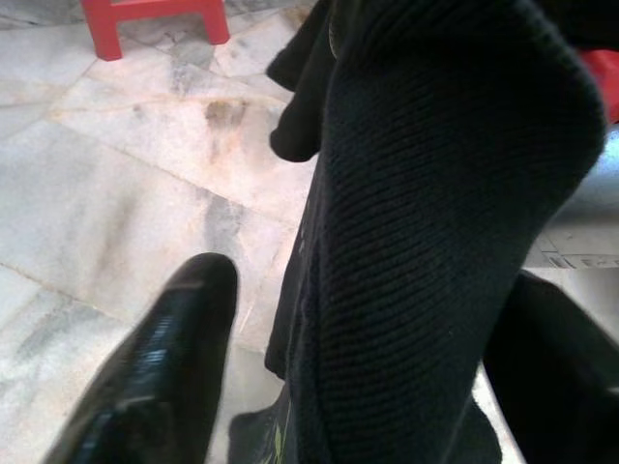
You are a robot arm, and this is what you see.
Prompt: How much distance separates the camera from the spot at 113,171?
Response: 82.9 cm

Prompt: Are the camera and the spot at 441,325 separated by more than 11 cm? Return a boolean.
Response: false

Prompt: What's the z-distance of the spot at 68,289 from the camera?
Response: 71.2 cm

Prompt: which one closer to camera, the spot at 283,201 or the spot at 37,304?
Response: the spot at 37,304

